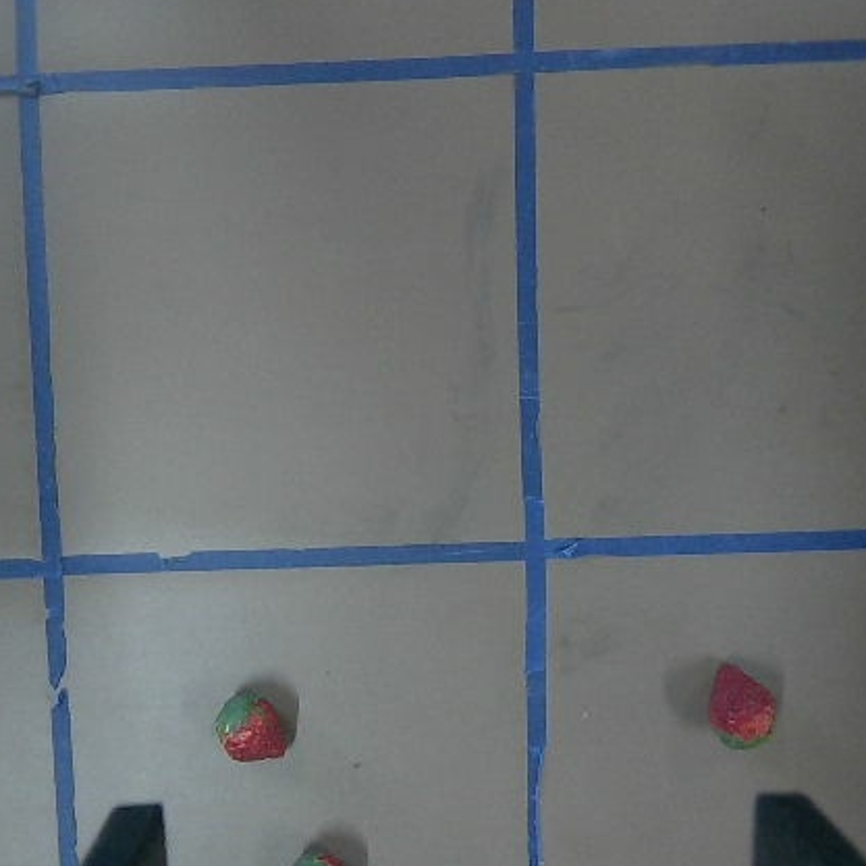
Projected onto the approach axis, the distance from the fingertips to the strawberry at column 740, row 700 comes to 12 in.
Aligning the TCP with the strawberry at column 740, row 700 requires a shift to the right.
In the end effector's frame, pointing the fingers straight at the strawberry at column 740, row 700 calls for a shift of 6 in right and 3 in down.
